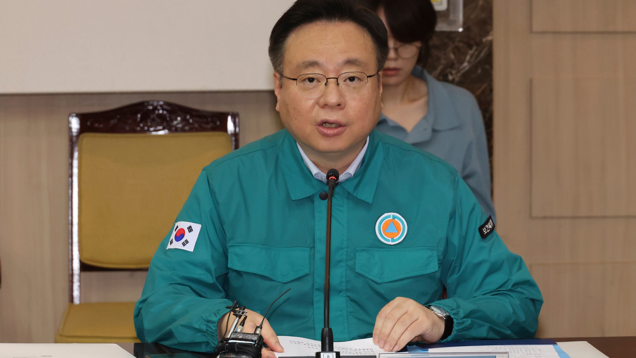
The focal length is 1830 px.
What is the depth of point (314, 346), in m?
2.311
